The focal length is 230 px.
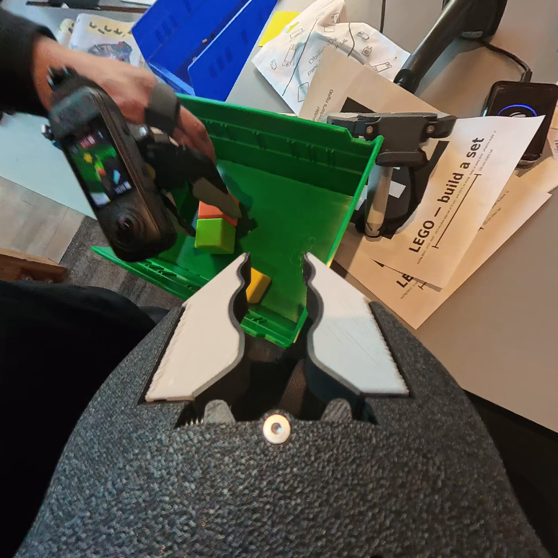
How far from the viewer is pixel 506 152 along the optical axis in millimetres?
266

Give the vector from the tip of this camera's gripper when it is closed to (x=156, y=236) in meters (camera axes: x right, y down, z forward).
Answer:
(-0.084, -0.015, 0.009)

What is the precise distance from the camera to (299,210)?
0.327 meters

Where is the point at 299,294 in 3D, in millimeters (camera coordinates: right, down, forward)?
(28, 20, 312)

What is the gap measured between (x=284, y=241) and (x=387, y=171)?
5.81 inches

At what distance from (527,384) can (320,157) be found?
0.322 metres

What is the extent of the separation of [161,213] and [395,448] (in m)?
0.182

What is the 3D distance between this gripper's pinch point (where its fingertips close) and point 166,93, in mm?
185

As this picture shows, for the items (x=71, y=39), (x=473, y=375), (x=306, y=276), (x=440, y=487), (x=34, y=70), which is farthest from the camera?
(x=71, y=39)

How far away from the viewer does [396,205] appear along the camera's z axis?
12.13 inches

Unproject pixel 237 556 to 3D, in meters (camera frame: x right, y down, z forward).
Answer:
(-0.006, 0.043, 0.036)

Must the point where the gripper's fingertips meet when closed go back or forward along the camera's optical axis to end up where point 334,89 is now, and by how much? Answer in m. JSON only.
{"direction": "forward", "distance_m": 0.163}

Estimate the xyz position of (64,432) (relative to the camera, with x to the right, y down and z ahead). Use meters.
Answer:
(-0.172, 0.123, 0.187)

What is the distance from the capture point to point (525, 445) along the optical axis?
444 mm

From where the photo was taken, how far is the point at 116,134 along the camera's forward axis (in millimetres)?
156

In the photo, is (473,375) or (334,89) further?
(334,89)

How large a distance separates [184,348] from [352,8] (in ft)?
1.930

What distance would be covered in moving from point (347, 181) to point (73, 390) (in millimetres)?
351

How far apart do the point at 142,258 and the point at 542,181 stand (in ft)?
1.407

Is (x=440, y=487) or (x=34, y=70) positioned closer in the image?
(x=440, y=487)

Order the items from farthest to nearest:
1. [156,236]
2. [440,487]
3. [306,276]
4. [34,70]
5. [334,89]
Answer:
[334,89], [34,70], [156,236], [306,276], [440,487]

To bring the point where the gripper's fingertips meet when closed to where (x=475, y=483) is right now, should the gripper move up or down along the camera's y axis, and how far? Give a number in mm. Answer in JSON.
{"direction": "down", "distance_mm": 55}

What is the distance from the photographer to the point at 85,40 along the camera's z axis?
64.3 centimetres

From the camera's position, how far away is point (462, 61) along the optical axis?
0.326 m

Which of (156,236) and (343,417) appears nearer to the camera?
(343,417)

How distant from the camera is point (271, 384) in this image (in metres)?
0.431

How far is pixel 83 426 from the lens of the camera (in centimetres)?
5.5
